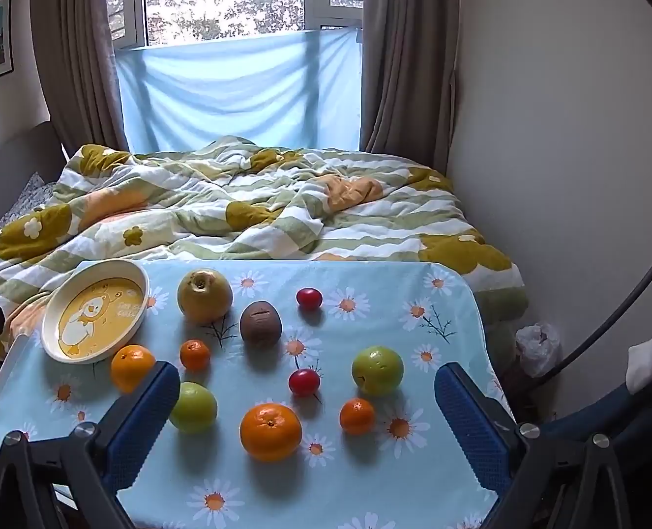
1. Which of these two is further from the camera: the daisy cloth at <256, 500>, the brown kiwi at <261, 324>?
the brown kiwi
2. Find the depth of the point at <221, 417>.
27.6 cm
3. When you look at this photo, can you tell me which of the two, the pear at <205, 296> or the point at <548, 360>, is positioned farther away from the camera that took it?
the point at <548, 360>
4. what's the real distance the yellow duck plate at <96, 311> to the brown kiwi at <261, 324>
27.3 cm
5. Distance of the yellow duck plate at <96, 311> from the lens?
35.7 cm
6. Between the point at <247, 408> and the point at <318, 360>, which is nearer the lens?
the point at <247, 408>
